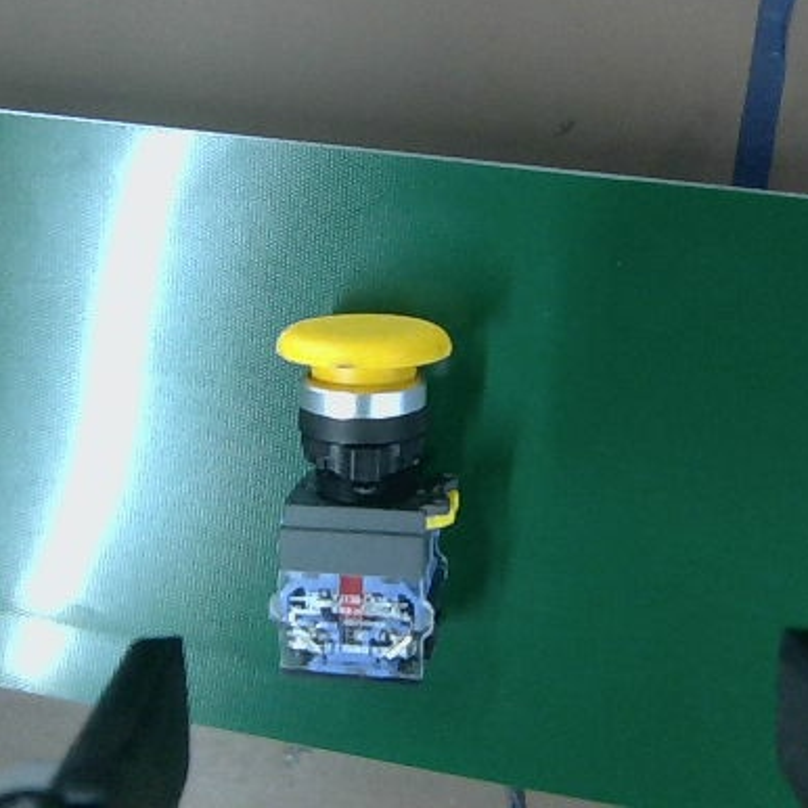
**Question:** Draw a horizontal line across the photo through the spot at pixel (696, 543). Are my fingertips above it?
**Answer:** No.

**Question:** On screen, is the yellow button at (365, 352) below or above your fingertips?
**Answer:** The yellow button at (365, 352) appears above the fingertips in the photo.

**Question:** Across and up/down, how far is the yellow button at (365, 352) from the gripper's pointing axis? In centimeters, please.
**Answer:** To line the gripper up with the yellow button at (365, 352) in its own frame, it should move 2.1 centimeters to the left and 4.4 centimeters up.

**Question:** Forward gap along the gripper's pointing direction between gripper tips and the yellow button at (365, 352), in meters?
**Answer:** The remaining forward travel before the fingers are even with the yellow button at (365, 352) is 0.055 meters.

